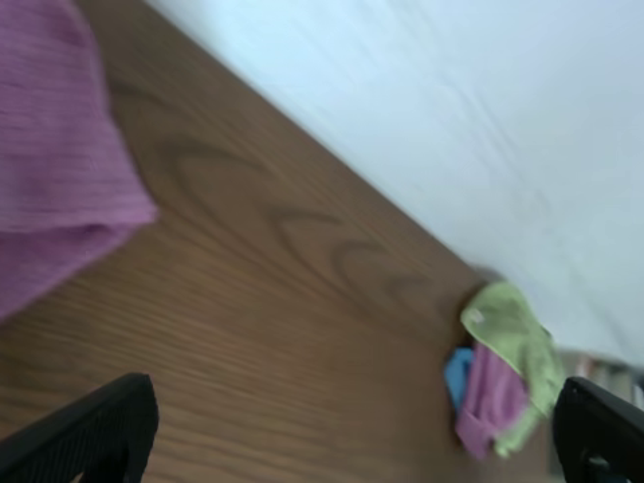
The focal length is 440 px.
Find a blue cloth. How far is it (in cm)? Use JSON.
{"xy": [456, 370], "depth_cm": 65.4}
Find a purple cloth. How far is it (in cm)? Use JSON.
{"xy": [498, 396], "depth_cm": 67.1}
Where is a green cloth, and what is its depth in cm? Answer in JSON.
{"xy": [498, 319], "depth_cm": 71.0}
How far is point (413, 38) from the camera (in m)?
0.37
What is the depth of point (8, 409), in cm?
24.5
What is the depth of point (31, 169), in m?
0.23
